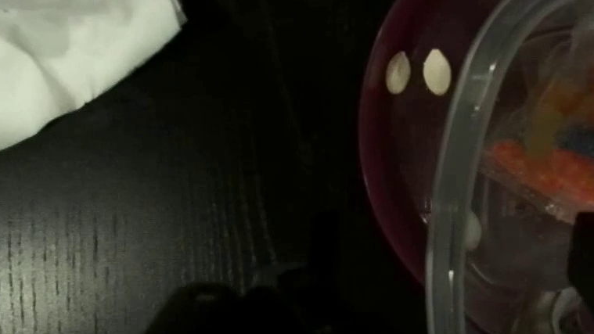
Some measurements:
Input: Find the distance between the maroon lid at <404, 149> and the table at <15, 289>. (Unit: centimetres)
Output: 18.2 cm.
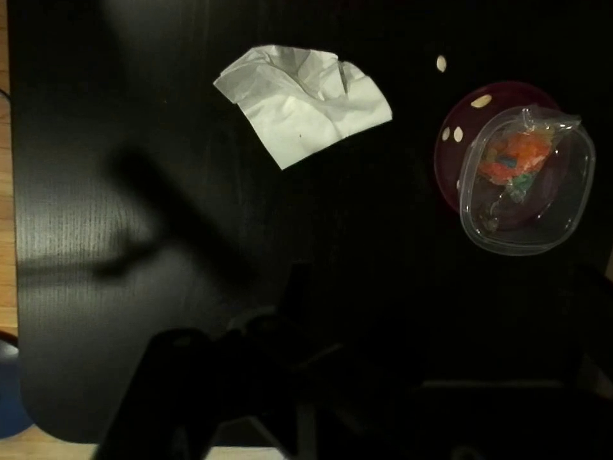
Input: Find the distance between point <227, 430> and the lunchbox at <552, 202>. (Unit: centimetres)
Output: 56.1 cm.
